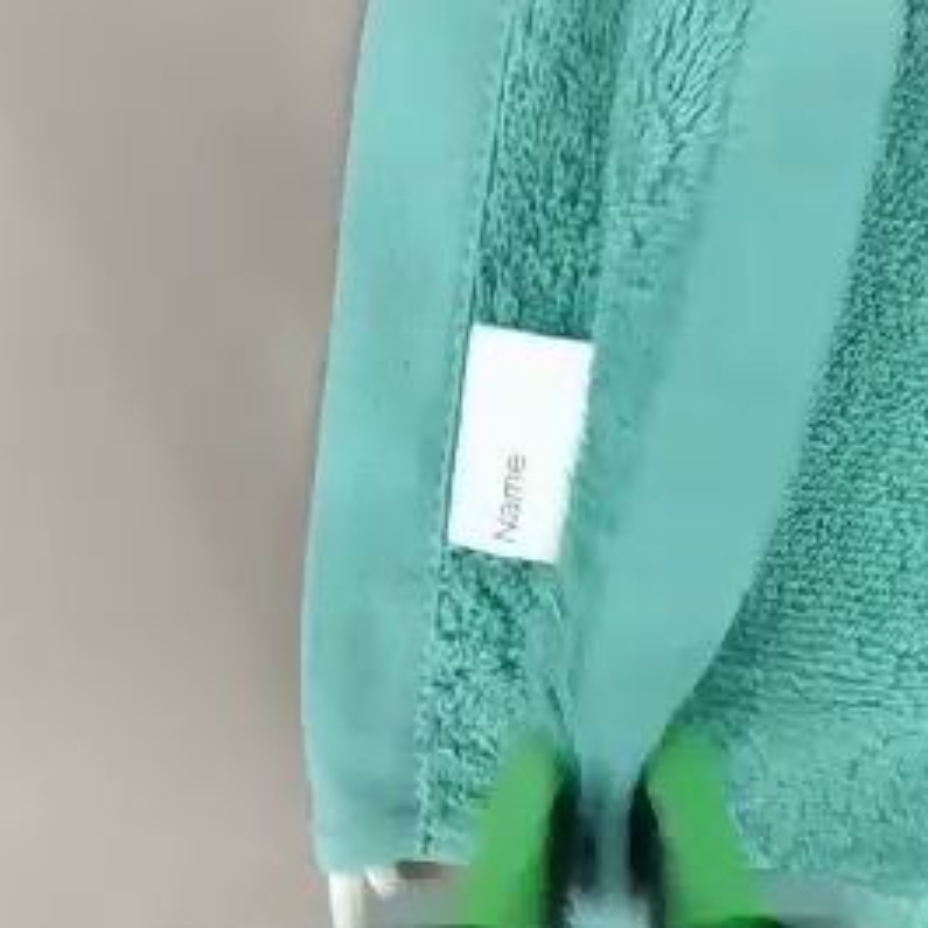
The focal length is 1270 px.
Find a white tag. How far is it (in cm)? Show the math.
Pixel: (520, 435)
Edge pixels: (502, 553), (533, 335)
Apparent span = sqrt((533 - 502)**2 + (553 - 335)**2) = 220 px
Physical span ~ 3.1 cm
Depth = focal length * physical span / apparent span = 1270 * 3.1 / 220 = 17.9 cm
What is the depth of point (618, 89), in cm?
15.4
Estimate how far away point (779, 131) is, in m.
0.148
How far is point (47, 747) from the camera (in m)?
0.186
